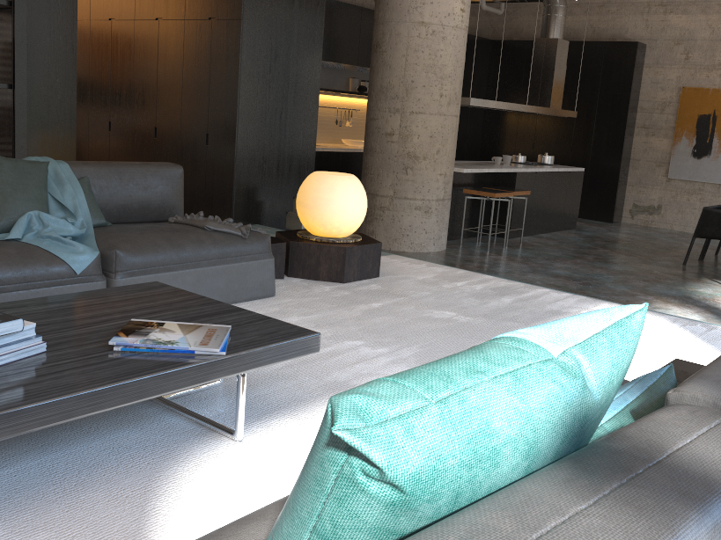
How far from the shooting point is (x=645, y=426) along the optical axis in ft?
3.38

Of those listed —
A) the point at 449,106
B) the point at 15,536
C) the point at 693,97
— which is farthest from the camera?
the point at 693,97

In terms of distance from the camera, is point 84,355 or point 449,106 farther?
point 449,106

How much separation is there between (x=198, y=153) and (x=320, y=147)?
470cm

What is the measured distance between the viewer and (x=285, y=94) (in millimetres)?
6937

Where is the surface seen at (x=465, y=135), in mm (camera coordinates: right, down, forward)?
(1918, -2456, 14209)

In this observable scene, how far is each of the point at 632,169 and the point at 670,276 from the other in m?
5.19

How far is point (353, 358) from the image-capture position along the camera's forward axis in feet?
11.1

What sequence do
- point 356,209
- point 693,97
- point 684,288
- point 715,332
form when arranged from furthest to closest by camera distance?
point 693,97 → point 684,288 → point 356,209 → point 715,332

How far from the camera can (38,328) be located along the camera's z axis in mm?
2442

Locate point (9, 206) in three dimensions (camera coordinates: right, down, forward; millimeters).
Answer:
(-1557, -284, 3501)

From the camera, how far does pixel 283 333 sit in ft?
8.48

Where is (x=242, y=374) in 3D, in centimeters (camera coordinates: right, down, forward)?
(-36, 32, 242)

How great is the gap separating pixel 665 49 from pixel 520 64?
2.49 metres

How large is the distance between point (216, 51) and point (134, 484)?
514 centimetres

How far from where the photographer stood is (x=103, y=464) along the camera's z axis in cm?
223

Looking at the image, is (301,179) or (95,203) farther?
(301,179)

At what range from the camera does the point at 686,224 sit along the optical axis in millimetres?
12852

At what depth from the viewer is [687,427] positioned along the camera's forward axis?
40.3 inches

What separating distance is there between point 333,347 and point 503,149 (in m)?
11.5

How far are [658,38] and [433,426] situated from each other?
13.6m

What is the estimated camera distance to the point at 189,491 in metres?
2.13

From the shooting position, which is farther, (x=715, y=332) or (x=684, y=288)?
(x=684, y=288)
